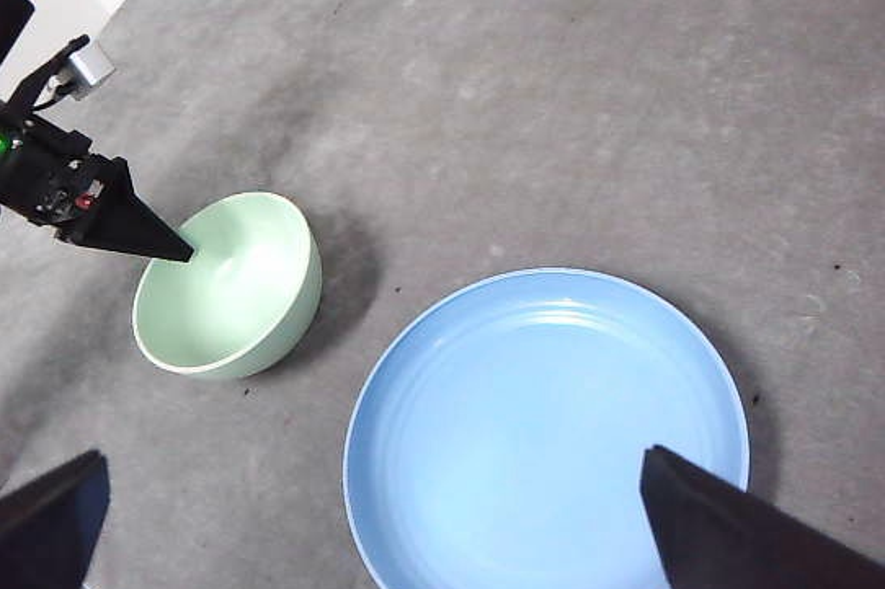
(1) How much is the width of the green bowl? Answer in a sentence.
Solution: For the green bowl, the width is 5 inches.
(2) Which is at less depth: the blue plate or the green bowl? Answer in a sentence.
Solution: Between the blue plate and the green bowl, the one that comes first in depth is the blue plate.
